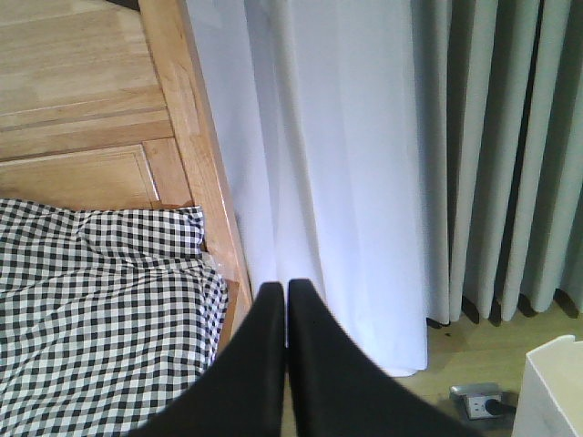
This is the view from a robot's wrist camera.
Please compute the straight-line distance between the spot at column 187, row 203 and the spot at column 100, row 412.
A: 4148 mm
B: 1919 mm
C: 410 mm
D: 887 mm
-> C
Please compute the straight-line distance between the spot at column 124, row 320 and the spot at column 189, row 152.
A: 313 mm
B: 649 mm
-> A
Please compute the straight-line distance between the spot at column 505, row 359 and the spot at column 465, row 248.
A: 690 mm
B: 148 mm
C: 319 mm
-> C
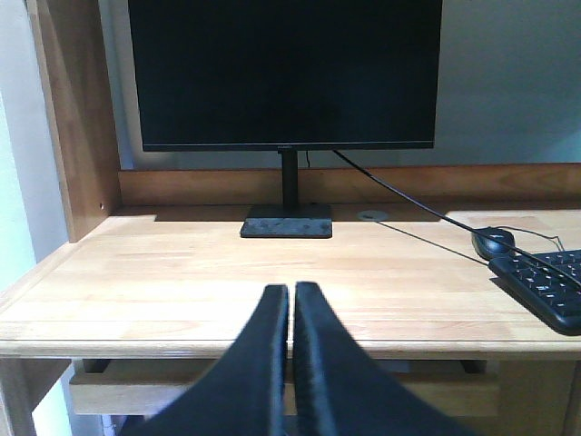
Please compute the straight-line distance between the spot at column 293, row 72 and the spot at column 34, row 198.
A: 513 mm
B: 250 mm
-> A
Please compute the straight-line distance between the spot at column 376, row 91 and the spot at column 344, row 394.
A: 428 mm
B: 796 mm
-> B
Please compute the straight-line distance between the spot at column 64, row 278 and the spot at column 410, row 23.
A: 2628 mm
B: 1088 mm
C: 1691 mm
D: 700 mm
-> D
